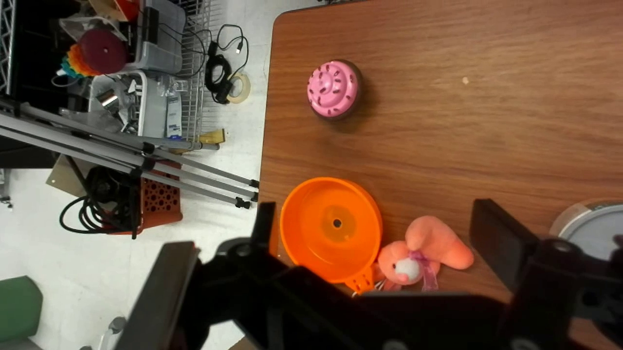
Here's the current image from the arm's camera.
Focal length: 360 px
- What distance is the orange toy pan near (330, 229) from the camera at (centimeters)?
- 31.5 cm
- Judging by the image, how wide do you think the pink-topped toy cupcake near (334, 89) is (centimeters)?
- 4.2 cm
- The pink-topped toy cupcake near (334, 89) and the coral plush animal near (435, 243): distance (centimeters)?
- 13.7 cm
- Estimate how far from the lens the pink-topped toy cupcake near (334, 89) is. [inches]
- 10.8 in
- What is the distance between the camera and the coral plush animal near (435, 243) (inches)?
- 10.1 in
